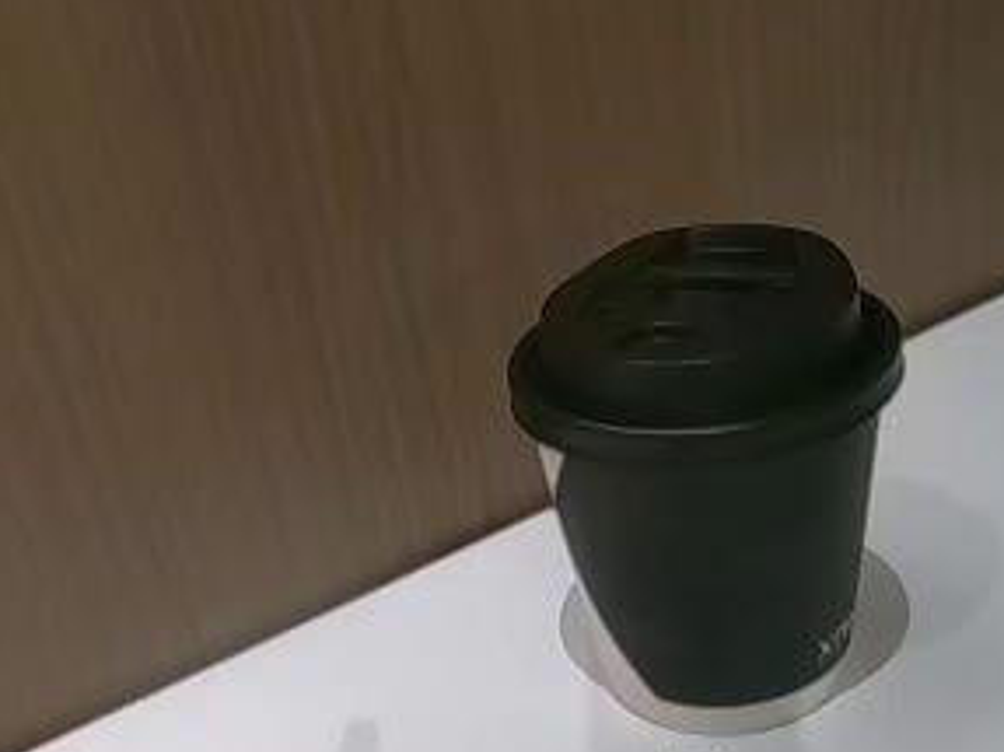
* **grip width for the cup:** 78 mm
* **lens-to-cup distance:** 293 mm
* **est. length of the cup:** 115 mm
